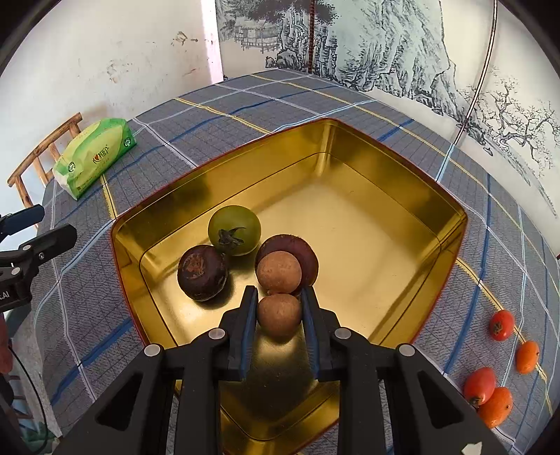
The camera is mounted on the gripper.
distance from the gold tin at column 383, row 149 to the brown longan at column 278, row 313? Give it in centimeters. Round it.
18
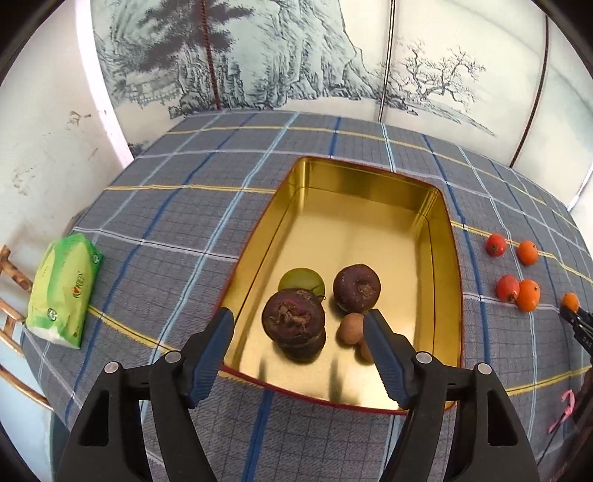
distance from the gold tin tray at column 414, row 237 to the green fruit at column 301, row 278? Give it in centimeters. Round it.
16
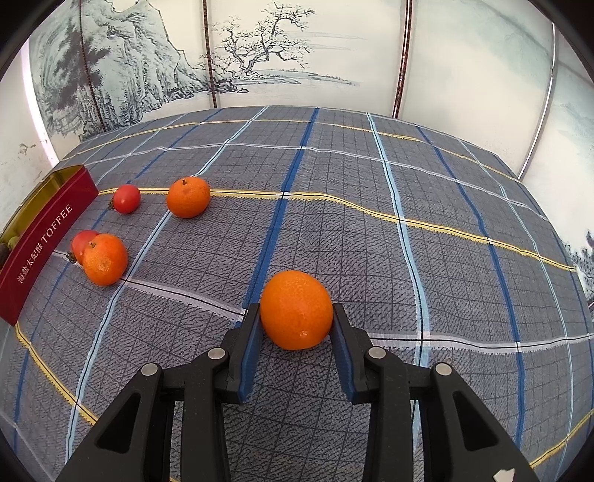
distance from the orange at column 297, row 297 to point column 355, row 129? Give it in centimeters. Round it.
32
